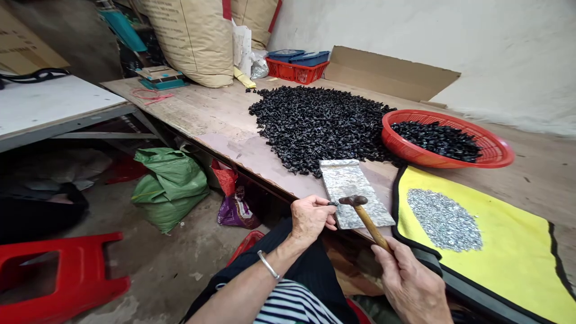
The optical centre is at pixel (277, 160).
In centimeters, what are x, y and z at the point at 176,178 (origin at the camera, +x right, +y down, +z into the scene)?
(-47.7, 11.1, 67.0)

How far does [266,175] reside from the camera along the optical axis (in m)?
0.369

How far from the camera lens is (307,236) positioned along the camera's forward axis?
0.232m

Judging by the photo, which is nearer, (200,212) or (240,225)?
(240,225)

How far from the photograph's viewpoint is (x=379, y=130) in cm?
50.7

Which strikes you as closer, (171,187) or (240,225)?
(171,187)

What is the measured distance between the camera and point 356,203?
237mm

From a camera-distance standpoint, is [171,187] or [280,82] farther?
[280,82]

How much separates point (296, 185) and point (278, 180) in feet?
0.157

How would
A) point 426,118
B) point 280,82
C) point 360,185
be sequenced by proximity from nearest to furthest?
point 360,185 < point 426,118 < point 280,82

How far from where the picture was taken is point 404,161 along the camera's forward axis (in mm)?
429

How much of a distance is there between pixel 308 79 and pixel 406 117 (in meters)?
0.586

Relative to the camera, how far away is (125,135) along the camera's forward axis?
67.4 centimetres

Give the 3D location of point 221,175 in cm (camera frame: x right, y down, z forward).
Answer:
(-21.6, 7.4, 55.2)

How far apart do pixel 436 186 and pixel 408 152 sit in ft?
0.447

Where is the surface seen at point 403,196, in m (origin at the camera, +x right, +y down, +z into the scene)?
(0.290, 0.109, 0.327)

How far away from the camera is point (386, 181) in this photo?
0.380 meters

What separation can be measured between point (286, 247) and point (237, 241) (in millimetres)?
832

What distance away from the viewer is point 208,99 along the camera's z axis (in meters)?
0.649

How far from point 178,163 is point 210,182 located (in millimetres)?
353

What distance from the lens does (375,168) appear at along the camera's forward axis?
0.409 m

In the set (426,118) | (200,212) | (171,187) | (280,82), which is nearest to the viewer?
(426,118)

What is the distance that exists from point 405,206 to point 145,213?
4.354 ft
